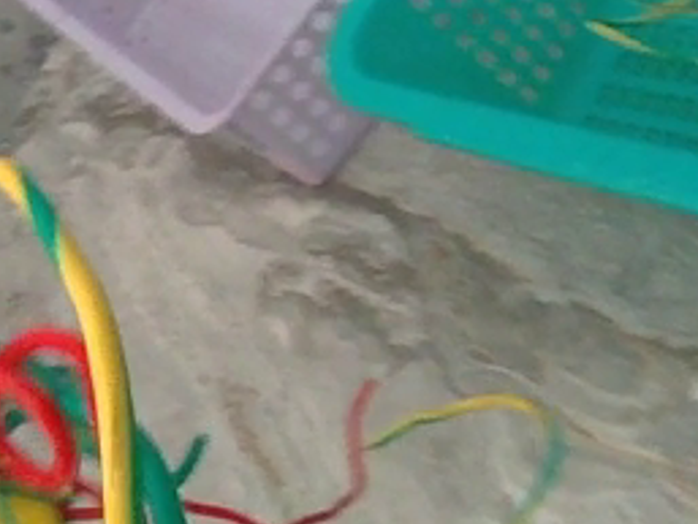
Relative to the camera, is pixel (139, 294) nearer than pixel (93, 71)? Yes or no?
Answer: yes
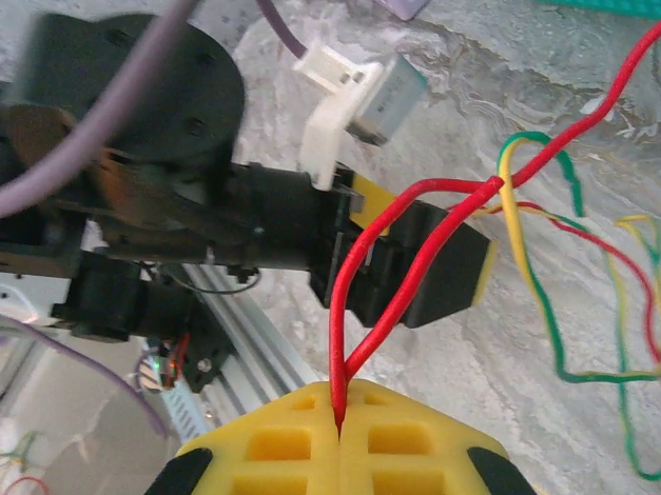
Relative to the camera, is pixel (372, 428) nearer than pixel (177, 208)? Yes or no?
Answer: yes
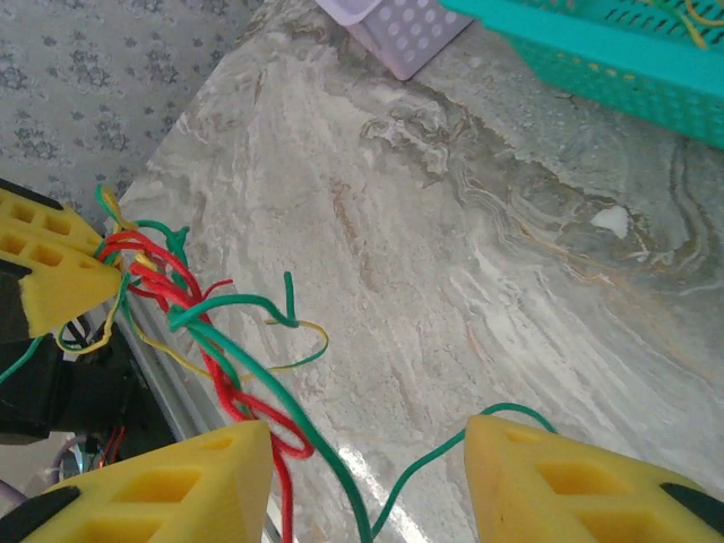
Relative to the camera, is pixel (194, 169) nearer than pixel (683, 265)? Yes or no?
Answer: no
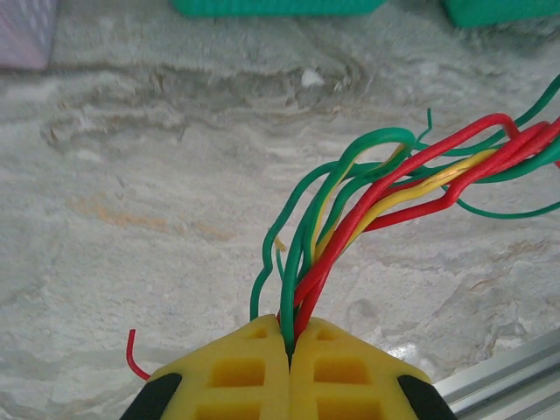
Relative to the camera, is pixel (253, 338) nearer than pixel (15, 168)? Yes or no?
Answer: yes
